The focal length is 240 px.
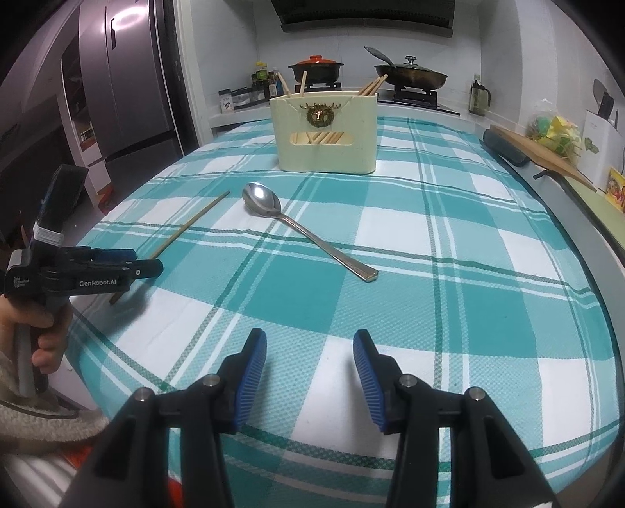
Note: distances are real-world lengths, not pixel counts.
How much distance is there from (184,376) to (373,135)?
0.365 metres

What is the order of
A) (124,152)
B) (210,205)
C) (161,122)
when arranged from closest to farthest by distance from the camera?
(210,205), (161,122), (124,152)

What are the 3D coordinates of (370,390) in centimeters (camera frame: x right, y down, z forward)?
(2.5, 4.8, 8.6)

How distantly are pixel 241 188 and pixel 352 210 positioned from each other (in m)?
0.179

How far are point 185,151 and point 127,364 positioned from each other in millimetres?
1022

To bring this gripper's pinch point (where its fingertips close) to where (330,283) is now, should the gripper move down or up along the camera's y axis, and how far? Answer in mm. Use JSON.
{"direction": "up", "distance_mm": 26}

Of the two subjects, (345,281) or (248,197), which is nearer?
(345,281)

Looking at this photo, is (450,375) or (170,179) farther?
(170,179)

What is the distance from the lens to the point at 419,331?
15.3 cm

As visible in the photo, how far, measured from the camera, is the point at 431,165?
0.360 m

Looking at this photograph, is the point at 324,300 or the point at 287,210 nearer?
the point at 324,300

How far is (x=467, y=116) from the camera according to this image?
2.075 feet

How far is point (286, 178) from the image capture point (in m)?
0.345

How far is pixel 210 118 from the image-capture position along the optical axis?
0.798 meters

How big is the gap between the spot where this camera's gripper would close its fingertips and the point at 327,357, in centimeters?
2.9

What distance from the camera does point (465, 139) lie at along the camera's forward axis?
0.533 m

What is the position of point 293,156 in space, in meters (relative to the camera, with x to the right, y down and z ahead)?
(-0.024, -0.179, 0.346)

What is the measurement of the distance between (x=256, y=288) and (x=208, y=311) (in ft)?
0.145

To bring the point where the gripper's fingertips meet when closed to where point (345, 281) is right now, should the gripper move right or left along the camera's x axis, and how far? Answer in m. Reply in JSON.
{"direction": "right", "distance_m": 0.029}

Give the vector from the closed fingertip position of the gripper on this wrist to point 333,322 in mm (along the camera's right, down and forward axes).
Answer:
(17, 0, 37)

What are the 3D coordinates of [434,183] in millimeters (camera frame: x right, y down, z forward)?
(192, -133, 313)

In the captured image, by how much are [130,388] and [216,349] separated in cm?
8.2

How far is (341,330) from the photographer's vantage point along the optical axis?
162 millimetres

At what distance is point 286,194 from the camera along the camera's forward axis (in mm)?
307

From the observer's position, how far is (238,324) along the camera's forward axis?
17.0 cm

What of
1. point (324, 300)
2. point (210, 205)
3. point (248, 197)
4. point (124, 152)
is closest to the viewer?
point (324, 300)

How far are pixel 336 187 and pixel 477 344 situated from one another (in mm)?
255
